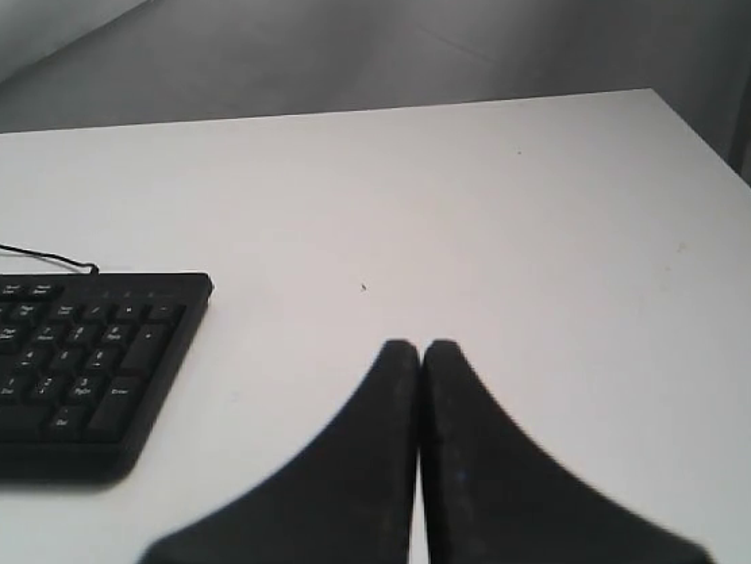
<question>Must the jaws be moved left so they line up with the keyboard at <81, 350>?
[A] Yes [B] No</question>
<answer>[A]</answer>
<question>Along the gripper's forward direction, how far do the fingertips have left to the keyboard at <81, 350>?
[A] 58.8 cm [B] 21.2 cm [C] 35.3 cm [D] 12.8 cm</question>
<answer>[B]</answer>
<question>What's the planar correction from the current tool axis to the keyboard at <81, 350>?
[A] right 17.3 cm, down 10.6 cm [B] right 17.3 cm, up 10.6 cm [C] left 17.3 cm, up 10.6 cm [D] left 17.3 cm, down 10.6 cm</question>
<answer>[D]</answer>
